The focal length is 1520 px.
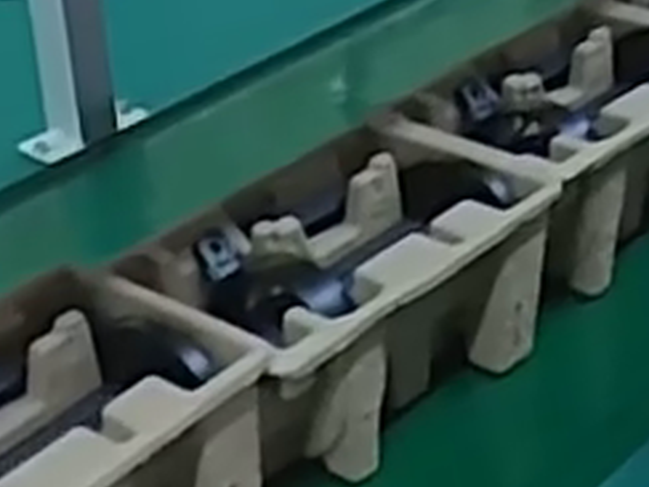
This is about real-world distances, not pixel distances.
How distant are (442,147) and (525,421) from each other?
170 millimetres

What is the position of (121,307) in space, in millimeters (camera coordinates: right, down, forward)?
(-99, 31, 737)

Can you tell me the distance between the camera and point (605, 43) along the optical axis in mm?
1020

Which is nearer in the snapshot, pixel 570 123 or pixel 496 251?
pixel 496 251

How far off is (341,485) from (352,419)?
4.6cm

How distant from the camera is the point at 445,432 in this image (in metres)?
0.857

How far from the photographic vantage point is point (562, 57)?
1.030 metres

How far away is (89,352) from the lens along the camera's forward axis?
72.5 cm

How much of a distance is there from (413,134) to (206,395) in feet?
0.918

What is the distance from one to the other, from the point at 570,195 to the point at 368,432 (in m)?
0.191

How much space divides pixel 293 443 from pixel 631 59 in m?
0.400

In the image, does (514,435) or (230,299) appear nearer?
(230,299)

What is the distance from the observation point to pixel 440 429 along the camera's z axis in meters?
0.856

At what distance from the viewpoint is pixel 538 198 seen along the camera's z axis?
2.699 feet

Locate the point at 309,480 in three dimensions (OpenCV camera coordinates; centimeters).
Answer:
(-0.8, 12.2, 77.8)

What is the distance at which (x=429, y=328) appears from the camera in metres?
0.823

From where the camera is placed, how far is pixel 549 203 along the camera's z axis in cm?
82.3

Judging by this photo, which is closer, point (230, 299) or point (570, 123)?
point (230, 299)

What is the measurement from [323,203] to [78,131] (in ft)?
1.097

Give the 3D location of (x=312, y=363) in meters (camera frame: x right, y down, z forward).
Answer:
(-0.006, 0.055, 0.699)

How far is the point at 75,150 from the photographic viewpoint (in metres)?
1.125
